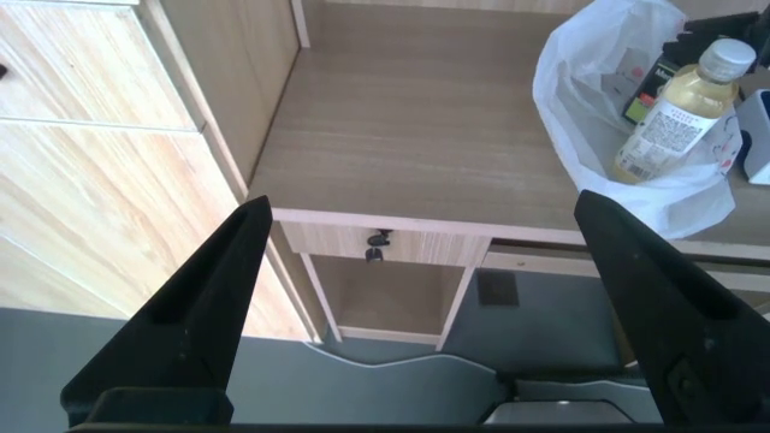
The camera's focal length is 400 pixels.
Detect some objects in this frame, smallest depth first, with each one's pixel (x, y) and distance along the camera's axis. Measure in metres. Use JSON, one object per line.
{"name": "wooden cabinet", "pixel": [64, 61], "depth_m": 0.346}
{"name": "clear plastic bottle", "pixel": [699, 94], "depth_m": 0.398}
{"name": "small black box", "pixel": [663, 70], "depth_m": 0.496}
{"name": "white plastic bag", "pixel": [588, 67], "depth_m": 0.605}

